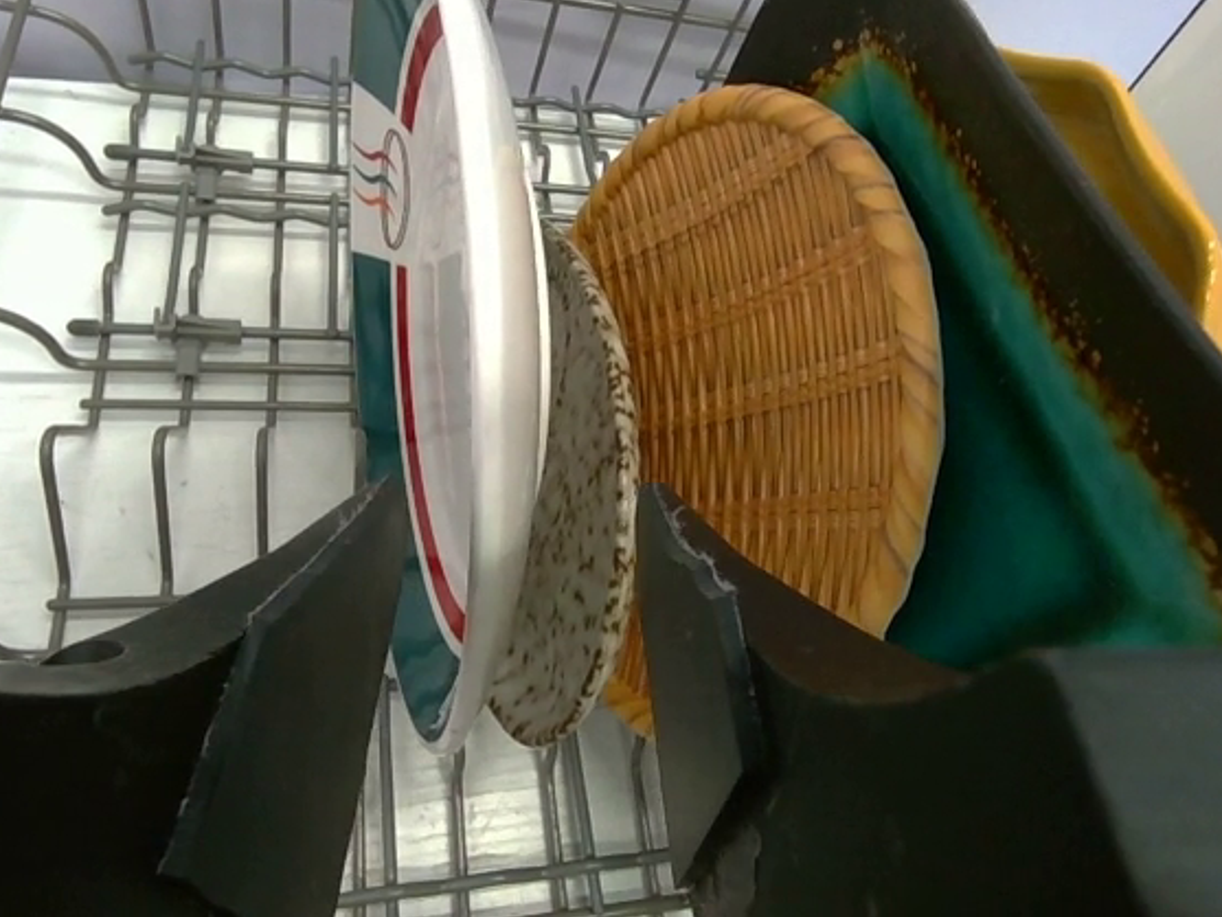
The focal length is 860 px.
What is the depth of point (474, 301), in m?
0.125
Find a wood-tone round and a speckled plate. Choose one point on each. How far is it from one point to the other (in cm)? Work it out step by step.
Wood-tone round: pixel (753, 246), depth ≈ 22.2 cm
Speckled plate: pixel (578, 593), depth ≈ 20.9 cm
Difference in the image plane ≈ 9.8 cm
Depth difference = 22.2 - 20.9 = 1.3 cm
Total distance = √(difference in the image plane² + depth difference²) = √(9.8² + 1.3²) = 9.9 cm
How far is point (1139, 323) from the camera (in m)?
0.122
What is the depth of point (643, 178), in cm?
26.4
